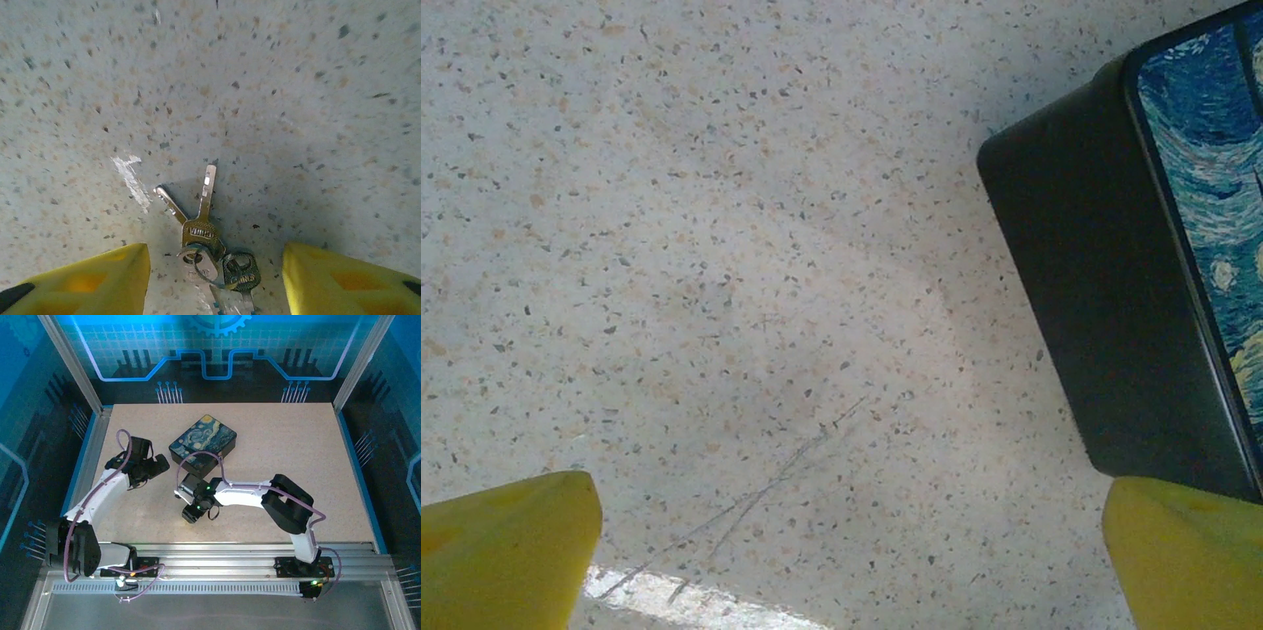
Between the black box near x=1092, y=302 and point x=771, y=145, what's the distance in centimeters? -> Roughly 14.1 cm.
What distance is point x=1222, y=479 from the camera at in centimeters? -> Roughly 17.6 cm.
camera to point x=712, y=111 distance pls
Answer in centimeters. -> Roughly 19.8 cm.
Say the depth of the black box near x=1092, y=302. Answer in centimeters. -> Roughly 19.8 cm.
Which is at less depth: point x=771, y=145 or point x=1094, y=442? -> Point x=771, y=145.
